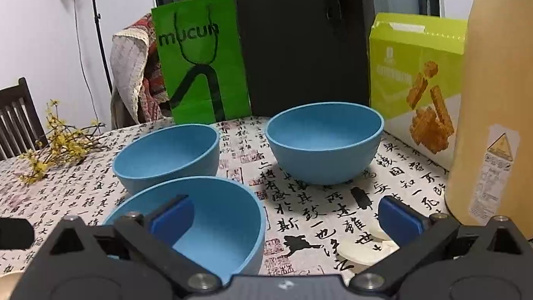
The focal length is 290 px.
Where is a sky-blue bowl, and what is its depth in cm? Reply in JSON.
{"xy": [306, 140], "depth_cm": 43.6}
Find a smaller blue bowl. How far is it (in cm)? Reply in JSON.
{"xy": [174, 152], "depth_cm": 42.3}
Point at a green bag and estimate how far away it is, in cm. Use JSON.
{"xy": [198, 39], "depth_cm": 55.6}
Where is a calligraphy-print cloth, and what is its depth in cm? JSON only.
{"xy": [308, 219], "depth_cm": 31.0}
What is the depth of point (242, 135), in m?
0.552
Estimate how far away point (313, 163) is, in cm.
31.3
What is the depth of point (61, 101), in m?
1.338
